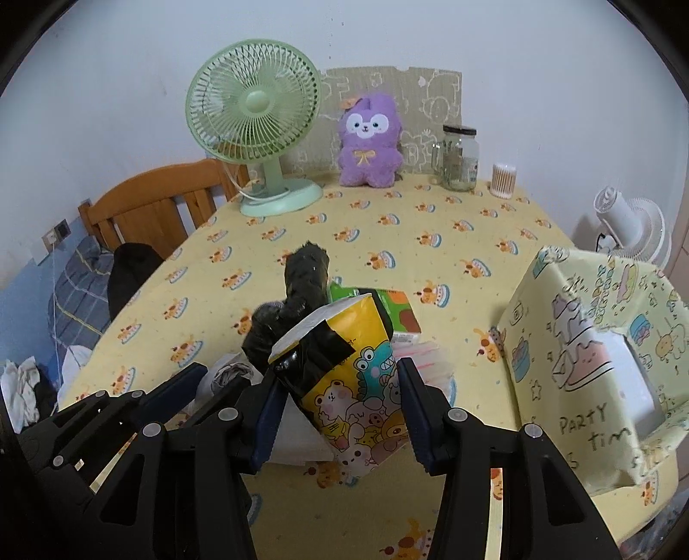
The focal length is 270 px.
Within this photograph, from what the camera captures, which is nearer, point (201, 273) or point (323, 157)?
point (201, 273)

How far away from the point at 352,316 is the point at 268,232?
0.344 metres

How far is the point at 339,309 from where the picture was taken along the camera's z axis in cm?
10.6

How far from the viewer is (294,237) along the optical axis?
1.255 ft

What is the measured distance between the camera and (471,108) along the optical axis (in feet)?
1.484

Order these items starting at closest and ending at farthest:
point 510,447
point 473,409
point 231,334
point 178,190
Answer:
point 510,447 < point 473,409 < point 231,334 < point 178,190

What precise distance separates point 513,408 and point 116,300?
3.014 ft

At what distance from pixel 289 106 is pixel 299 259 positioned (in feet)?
1.000

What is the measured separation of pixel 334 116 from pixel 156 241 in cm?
76.4

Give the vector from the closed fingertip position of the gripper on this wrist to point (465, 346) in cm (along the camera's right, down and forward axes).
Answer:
(10.6, 0.7, 8.2)

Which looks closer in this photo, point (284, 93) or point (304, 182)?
point (284, 93)

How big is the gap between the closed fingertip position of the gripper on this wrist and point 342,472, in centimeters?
7.9

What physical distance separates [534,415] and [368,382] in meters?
0.121

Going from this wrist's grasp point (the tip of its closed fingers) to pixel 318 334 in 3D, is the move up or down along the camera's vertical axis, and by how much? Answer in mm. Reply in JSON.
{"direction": "up", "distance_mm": 22}

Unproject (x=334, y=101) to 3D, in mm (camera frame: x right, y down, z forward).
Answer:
(-18, -459, 500)

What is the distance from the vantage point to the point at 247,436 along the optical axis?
0.070 m

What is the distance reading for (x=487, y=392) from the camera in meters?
0.175

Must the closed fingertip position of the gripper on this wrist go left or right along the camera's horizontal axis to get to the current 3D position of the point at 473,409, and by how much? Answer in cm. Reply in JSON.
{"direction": "right", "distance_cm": 9.6}

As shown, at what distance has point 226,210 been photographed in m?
0.515

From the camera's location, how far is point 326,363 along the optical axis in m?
0.102

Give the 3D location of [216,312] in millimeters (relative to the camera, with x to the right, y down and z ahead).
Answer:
(-141, 17, 274)

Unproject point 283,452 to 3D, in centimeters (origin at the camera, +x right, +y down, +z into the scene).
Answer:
(-3.6, 9.6, 14.1)

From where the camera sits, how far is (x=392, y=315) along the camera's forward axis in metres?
0.205

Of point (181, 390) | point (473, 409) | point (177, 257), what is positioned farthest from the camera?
point (177, 257)

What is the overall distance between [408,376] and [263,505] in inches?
5.18

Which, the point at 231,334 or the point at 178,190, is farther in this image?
the point at 178,190

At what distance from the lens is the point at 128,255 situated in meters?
0.623
